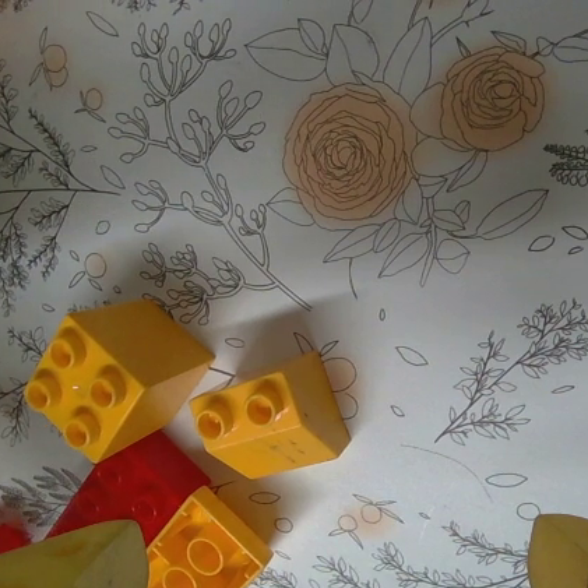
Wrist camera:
### The orange-yellow lego at (275, 422) is where the red lego at (141, 485) has to end up. Which way does it move, left or right?
Right

### Is a 5 inches forward movement of the gripper going to undershoot the red lego at (141, 485) with the fingertips?
No

### Would going 3.5 inches forward take the gripper's fingertips beyond the orange-yellow lego at (275, 422)?
Yes

### Moving the orange-yellow lego at (275, 422) horizontally to reach the smooth boxy yellow brick at (120, 366): right or left?
Left

